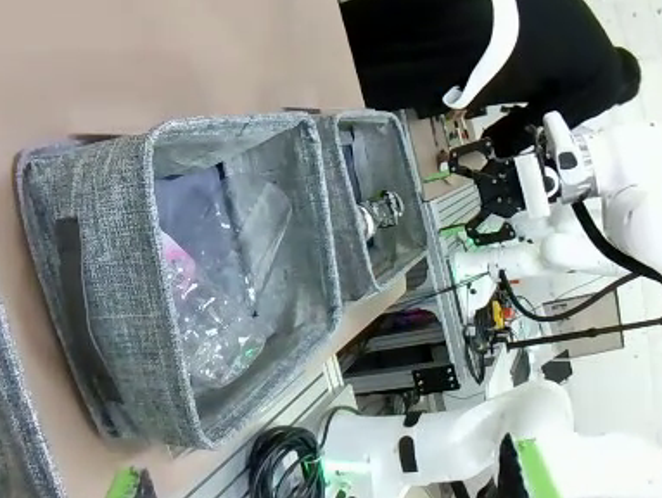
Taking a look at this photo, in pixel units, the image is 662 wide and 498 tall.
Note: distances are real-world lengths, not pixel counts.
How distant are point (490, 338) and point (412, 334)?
0.289m

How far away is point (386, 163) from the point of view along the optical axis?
0.980 metres

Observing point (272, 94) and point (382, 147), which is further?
point (382, 147)

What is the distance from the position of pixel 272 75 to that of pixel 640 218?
0.489 m

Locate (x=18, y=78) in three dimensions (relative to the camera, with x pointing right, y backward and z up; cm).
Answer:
(-22.8, -41.3, 13.0)

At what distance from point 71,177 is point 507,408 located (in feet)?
2.373

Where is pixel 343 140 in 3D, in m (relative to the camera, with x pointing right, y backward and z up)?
(0.019, -0.927, 0.161)

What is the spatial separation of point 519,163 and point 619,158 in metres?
0.137

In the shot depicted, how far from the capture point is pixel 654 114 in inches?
124.59

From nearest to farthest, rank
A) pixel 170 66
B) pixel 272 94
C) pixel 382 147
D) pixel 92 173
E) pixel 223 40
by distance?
pixel 92 173, pixel 170 66, pixel 223 40, pixel 272 94, pixel 382 147

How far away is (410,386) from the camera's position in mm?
2138

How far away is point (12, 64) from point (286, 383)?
33.9 centimetres

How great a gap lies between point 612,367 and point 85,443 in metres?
3.434

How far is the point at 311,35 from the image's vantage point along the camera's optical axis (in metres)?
0.931

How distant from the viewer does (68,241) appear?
1.232ft

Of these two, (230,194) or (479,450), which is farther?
(479,450)

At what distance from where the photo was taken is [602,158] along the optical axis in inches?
29.45

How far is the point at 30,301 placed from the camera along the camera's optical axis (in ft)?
1.294

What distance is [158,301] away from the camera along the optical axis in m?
0.366

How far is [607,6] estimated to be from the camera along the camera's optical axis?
3150 mm

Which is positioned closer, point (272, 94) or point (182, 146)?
point (182, 146)

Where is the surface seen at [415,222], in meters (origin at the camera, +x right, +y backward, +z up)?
(0.133, -0.983, 0.043)

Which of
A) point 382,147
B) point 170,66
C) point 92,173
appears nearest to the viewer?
point 92,173
